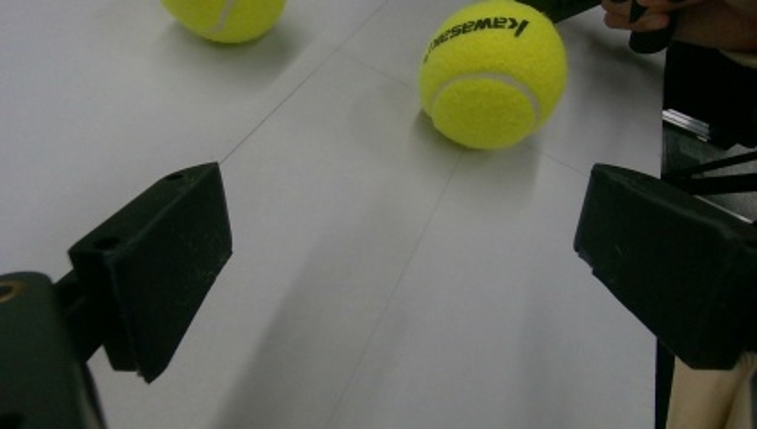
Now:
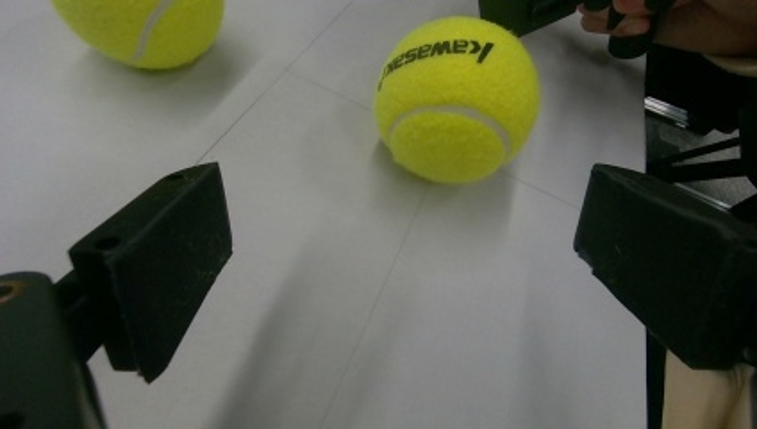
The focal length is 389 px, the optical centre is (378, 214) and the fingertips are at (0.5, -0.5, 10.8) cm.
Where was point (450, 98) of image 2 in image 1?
[490, 66]
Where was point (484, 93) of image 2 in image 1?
[520, 63]
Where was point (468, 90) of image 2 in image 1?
[506, 59]
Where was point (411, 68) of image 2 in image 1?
[456, 41]
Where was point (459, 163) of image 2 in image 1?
[494, 126]
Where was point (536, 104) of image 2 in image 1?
[564, 77]
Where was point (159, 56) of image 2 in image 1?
[234, 29]
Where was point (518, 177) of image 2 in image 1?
[543, 152]
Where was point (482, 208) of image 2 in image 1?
[510, 177]
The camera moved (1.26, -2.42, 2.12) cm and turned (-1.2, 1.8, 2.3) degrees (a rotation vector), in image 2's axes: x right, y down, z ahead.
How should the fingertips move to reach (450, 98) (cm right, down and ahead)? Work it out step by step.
In image 1: (490, 66)
Lens distortion: small
Corrected for the turn = (490, 66) rotated by (1.2, -1.8, -2.3) degrees = (472, 54)
Disparity in y = 54 - 98 = -44 px
Pixels from centre = 54 - 214 = -160 px
Depth = (focal length × move down - pixels from centre × move ahead) / disparity = (389 × (-2.42) - (-160) × 2.12) / (-44) = (-941.38 - (-339.2)) / (-44) = -602.18 / (-44) = 13.7 cm
Right of the camera = (x - centre x) × depth / focal length = (450 - 378) × 13.7 / 389 = 2.5 cm
Down from the camera = (y - centre y) × depth / focal length = (98 - 214) × 13.7 / 389 = -4.1 cm
Offset = (right, down, depth) - fingertips = (2.5, -4.1, 13.7) - (0.5, -0.5, 10.8) = (2.0, -3.6, 2.9) cm
Would the fingertips close on that exact spot? no
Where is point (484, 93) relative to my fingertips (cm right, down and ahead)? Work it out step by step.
In image 1: (520, 63)
Lens distortion: small
Corrected for the turn = (520, 63) rotated by (1.2, -1.8, -2.3) degrees = (501, 50)
Disparity in y = 50 - 93 = -43 px
Pixels from centre = 50 - 214 = -164 px
Depth = (focal length × move down - pixels from centre × move ahead) / disparity = (389 × (-2.42) - (-164) × 2.12) / (-43) = (-941.38 - (-347.68)) / (-43) = -593.7 / (-43) = 13.8 cm
Right of the camera = (x - centre x) × depth / focal length = (484 - 378) × 13.8 / 389 = 3.8 cm
Down from the camera = (y - centre y) × depth / focal length = (93 - 214) × 13.8 / 389 = -4.3 cm
Offset = (right, down, depth) - fingertips = (3.8, -4.3, 13.8) - (0.5, -0.5, 10.8) = (3.3, -3.8, 3.0) cm
Would the fingertips close on that exact spot? no
